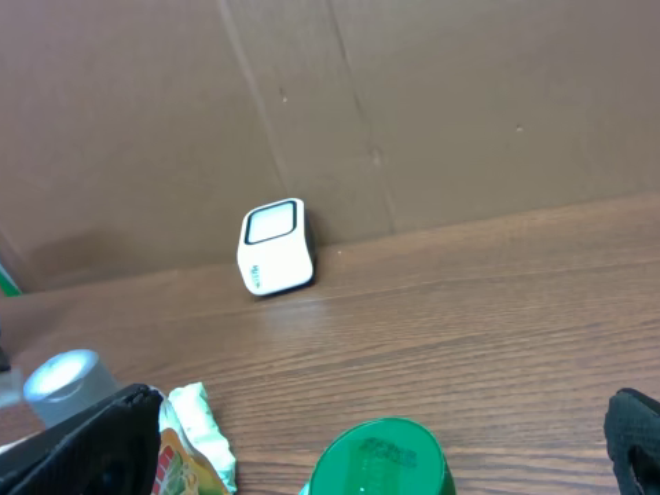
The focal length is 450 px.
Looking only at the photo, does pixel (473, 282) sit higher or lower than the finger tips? higher
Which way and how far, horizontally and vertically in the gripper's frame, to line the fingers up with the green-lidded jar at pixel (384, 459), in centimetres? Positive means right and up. -0.5, -10.8
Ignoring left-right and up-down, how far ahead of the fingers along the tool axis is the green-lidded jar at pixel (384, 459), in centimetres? 7.7
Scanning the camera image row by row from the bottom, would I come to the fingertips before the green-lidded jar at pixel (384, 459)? no
